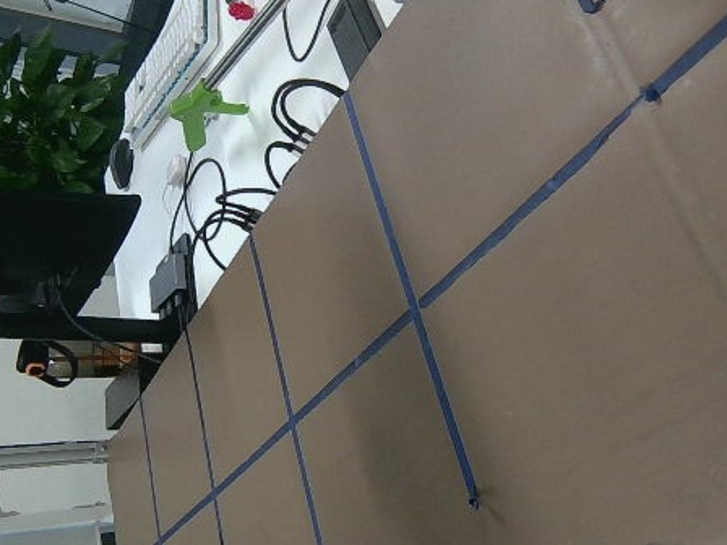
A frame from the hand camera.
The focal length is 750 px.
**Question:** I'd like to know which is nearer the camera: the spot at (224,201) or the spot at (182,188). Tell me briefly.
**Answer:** It's the spot at (224,201).

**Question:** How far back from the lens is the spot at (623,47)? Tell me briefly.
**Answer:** Around 45.5 cm.

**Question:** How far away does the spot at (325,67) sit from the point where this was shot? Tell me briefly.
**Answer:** The depth is 89.6 cm.

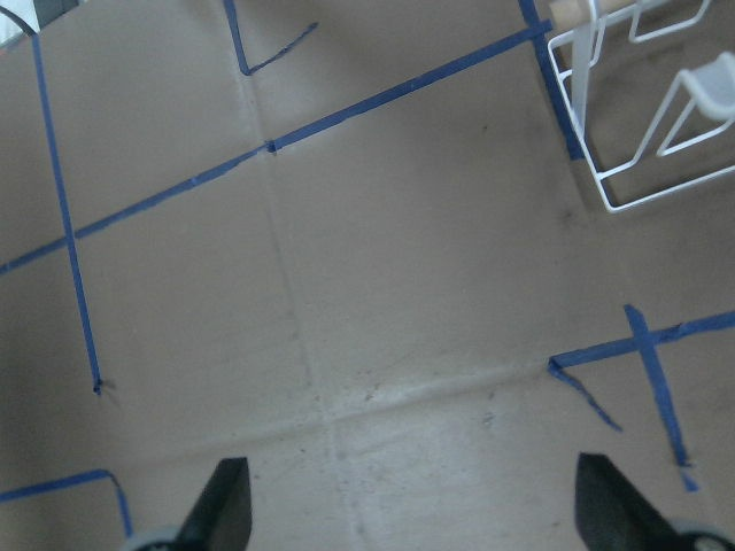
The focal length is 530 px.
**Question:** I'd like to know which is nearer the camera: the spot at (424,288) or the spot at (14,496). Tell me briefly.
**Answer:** It's the spot at (424,288).

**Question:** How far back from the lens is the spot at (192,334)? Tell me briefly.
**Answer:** Around 51.7 cm.

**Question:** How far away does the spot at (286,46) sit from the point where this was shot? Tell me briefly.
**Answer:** The depth is 46.6 cm.

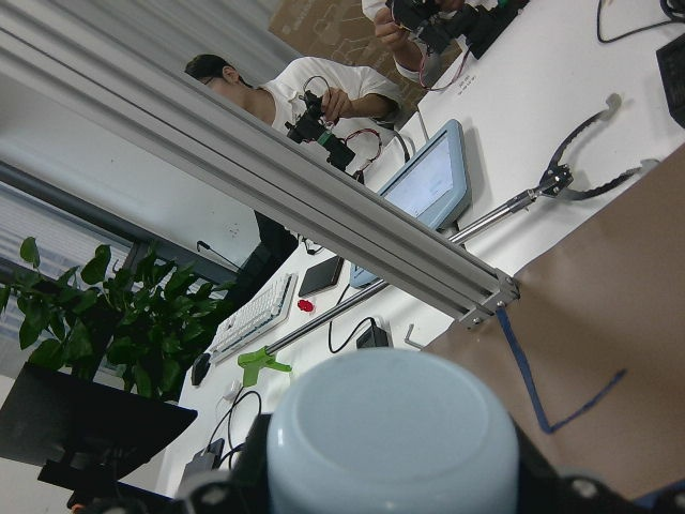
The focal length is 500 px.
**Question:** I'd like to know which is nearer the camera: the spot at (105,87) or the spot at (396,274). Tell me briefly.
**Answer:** It's the spot at (105,87).

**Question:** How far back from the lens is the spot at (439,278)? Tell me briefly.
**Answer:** Around 47.2 cm.

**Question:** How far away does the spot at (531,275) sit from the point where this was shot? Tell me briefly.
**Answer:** The depth is 49.1 cm.

